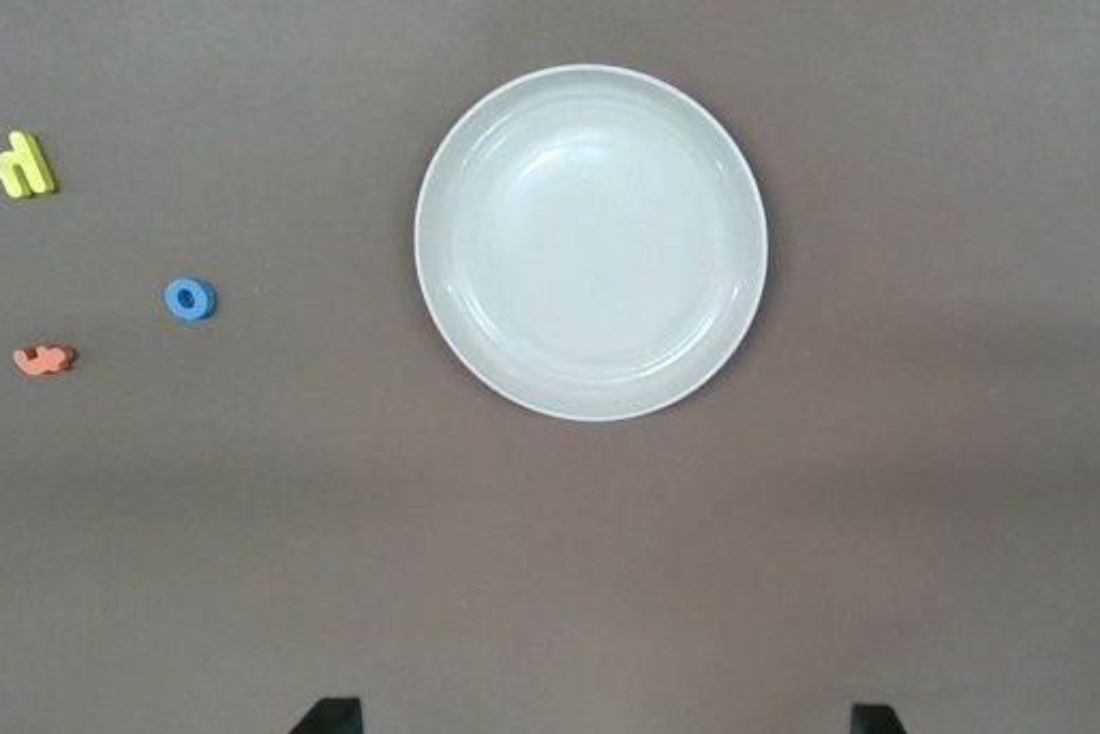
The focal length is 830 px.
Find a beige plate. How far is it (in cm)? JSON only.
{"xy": [593, 240], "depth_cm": 48.2}
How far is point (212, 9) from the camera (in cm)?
44.6
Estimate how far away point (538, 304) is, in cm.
49.5
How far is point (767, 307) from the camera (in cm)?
49.7
